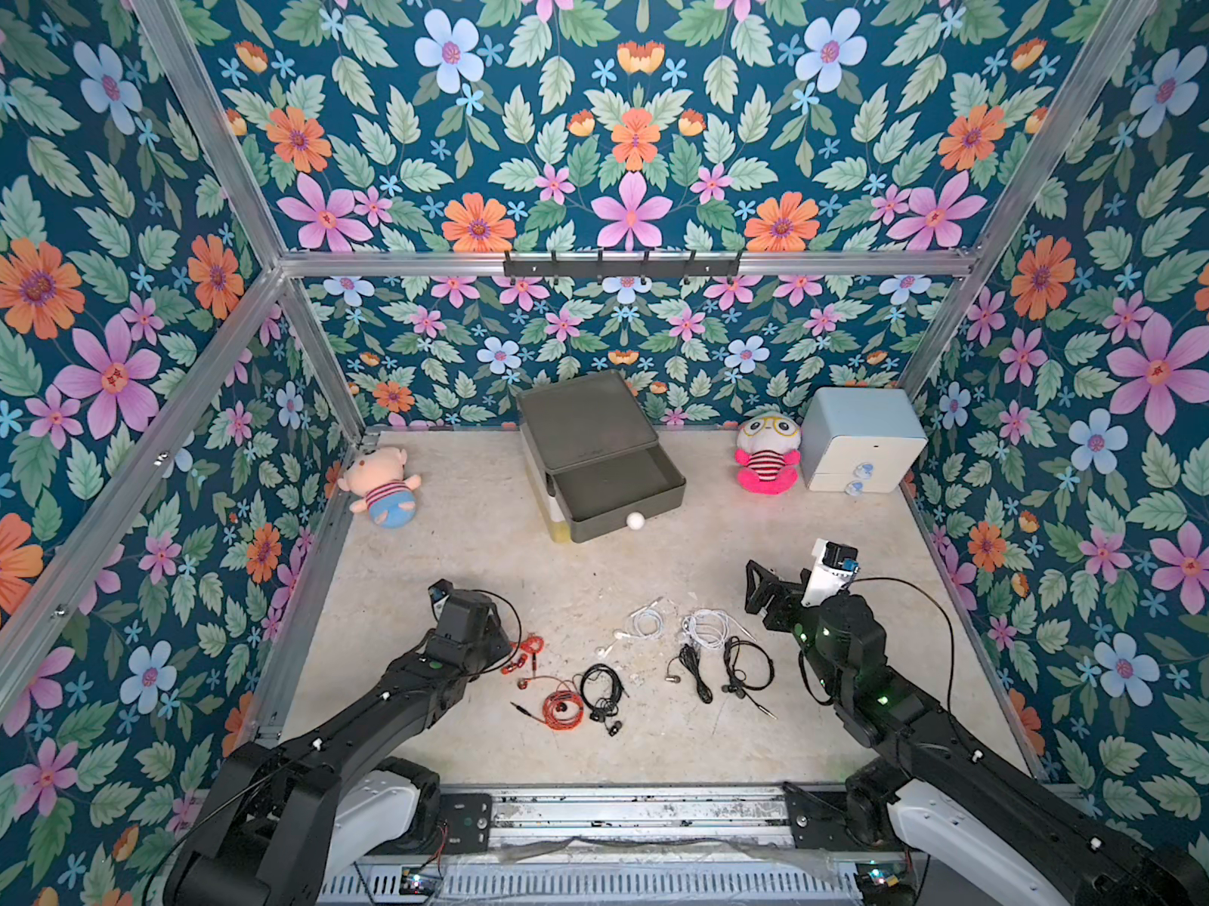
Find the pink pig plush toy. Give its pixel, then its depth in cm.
(375, 474), 105.7 cm
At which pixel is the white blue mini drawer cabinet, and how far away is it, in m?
(853, 441), 1.008 m
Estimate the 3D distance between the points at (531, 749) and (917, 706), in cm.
52.1
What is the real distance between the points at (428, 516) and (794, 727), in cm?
74.1
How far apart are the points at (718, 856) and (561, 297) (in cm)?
91.3
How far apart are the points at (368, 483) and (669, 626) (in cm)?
61.9
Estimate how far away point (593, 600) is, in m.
0.968
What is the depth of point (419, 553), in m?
1.034
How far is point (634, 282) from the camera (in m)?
0.988
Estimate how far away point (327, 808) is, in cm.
42.9
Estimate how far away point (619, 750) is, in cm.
81.9
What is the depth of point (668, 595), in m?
0.975
